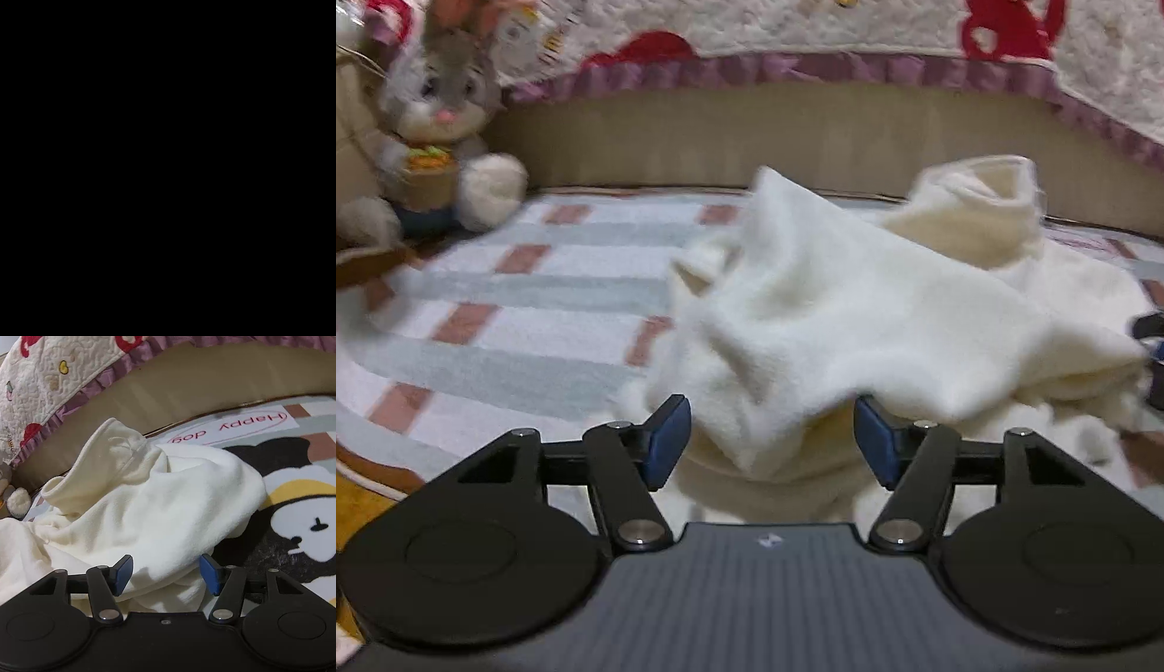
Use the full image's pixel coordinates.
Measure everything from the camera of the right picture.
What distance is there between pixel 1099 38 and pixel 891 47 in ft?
1.114

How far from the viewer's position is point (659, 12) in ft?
1.593

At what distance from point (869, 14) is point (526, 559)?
630mm

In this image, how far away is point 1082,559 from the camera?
46 millimetres

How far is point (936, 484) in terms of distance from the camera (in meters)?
0.076

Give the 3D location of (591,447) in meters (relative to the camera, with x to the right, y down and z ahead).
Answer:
(-0.035, 0.025, 0.092)

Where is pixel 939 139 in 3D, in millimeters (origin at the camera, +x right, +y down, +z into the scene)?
(272, -280, 551)

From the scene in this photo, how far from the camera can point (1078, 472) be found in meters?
0.071

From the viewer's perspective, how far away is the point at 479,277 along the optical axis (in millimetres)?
476

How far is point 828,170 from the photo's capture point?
2.015 ft

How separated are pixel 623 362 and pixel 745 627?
0.339 meters

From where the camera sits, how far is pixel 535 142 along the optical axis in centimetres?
65.0

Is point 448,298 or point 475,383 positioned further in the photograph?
point 448,298

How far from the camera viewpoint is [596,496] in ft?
0.247

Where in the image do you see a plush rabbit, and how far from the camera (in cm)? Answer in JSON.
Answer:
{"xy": [438, 132], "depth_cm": 45.2}

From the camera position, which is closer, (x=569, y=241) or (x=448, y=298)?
(x=448, y=298)

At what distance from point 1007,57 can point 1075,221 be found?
30.9 centimetres
